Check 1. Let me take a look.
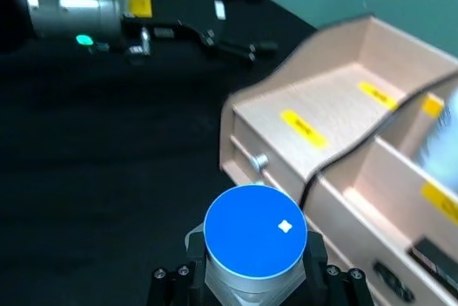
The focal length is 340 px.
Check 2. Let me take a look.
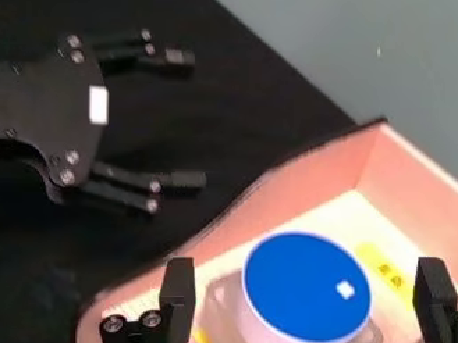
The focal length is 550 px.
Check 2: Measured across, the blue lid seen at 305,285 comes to 5.1 cm.
